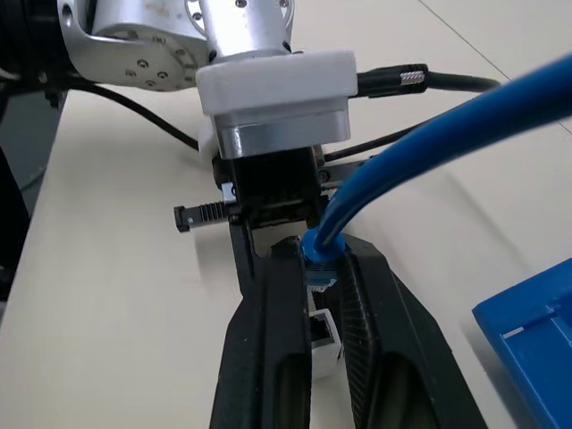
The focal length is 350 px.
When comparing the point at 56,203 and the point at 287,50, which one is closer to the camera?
the point at 287,50

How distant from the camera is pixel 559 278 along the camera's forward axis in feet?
0.532

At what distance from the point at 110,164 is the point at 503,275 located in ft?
0.915

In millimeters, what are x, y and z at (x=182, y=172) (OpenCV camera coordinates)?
(-72, -31, 256)

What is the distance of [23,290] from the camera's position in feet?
0.681

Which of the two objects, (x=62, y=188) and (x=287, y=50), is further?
(x=62, y=188)

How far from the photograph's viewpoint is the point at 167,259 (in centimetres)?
21.7

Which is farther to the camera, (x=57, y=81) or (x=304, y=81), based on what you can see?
(x=57, y=81)

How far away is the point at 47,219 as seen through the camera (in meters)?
0.236

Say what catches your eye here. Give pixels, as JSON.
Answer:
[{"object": "cable", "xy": [421, 152]}]

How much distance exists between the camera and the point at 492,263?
22.1 centimetres

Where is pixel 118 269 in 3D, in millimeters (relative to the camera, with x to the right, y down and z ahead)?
(-99, 34, 214)

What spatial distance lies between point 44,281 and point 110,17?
6.07 inches

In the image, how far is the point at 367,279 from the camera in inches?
2.86

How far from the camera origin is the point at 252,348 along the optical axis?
6.1 cm

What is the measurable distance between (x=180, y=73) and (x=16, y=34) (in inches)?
3.20

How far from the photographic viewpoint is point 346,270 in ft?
0.266

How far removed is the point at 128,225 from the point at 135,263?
3.0 centimetres
